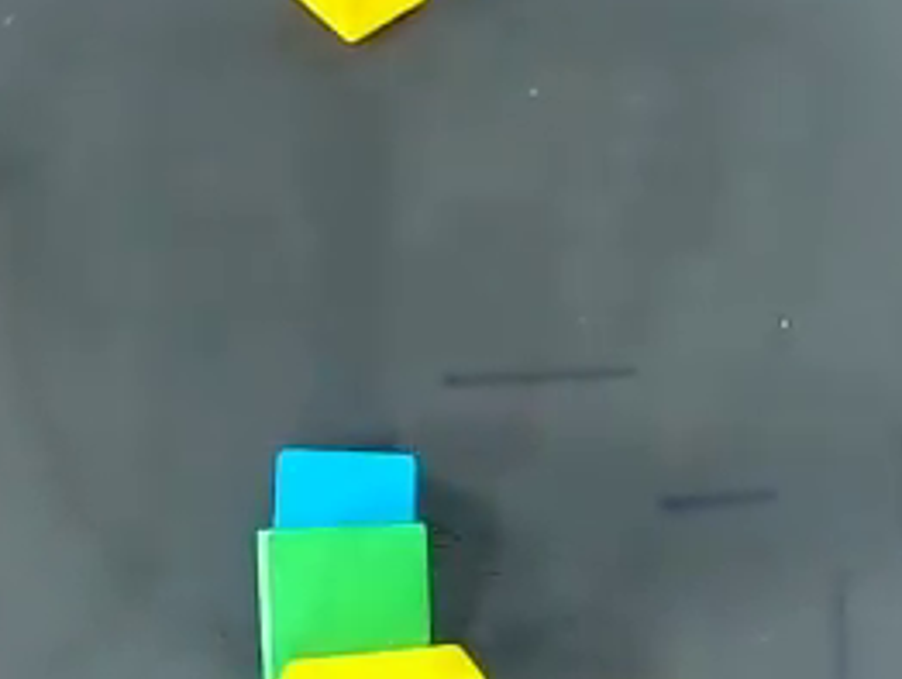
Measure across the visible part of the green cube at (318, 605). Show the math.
Physical span ~ 3.0 cm
Endpoints: (259, 608), (428, 602)
Span in the image = sqrt((428 - 259)**2 + (608 - 602)**2) = 169 px
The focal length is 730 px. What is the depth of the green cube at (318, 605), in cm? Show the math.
Distance from the camera = focal length * physical span / span in the image = 730 * 3.0 / 169 = 13.0 cm
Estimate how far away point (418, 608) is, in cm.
12.5
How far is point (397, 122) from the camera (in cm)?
19.3
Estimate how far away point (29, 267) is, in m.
0.185
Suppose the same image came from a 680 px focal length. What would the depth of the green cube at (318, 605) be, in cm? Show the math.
Distance from the camera = focal length * physical span / span in the image = 680 * 3.0 / 169 = 12.1 cm
